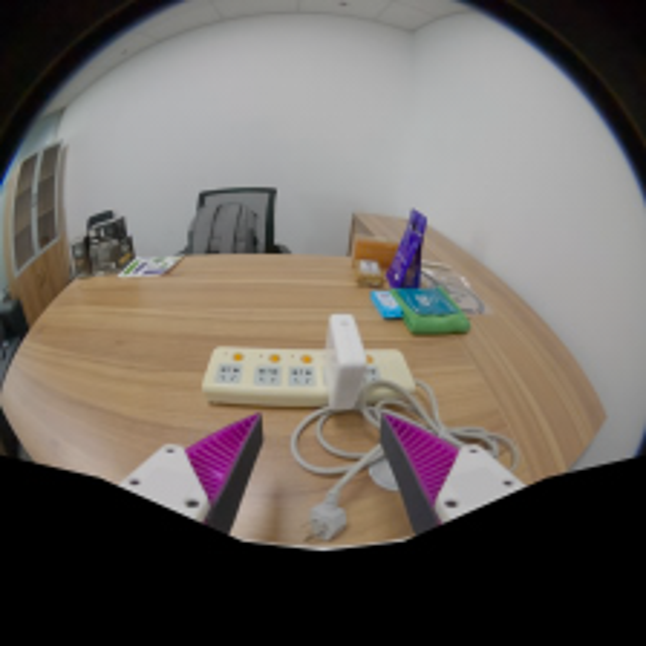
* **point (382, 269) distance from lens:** 67.8 cm.
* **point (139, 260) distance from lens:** 63.4 cm.
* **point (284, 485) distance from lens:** 21.7 cm.
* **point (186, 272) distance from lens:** 58.5 cm.
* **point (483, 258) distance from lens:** 92.3 cm.
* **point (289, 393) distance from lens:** 28.8 cm.
